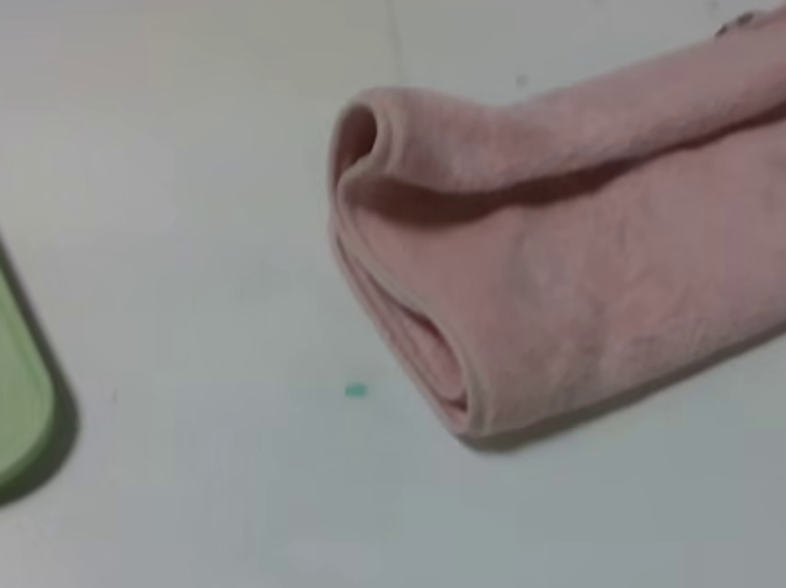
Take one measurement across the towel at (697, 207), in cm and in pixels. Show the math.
Physical size ~ 13.3 cm
Edges: (658, 57), (734, 346)
Size in pixels = sqrt((734 - 658)**2 + (346 - 57)**2) = 299 px
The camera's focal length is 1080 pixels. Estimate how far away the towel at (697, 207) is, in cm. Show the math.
Depth = focal length * physical size / size in pixels = 1080 * 13.3 / 299 = 48.0 cm
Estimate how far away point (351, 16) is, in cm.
54.1
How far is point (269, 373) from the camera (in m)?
0.416
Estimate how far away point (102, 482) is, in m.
0.381
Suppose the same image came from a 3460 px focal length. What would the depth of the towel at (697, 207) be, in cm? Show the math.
Depth = focal length * physical size / size in pixels = 3460 * 13.3 / 299 = 153.9 cm
